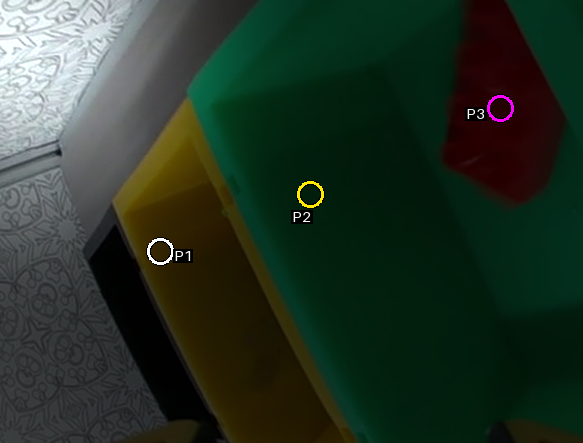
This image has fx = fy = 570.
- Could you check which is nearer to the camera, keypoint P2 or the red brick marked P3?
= red brick marked P3
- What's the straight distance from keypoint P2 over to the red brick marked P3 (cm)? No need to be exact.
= 6
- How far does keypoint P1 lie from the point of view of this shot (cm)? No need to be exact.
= 28
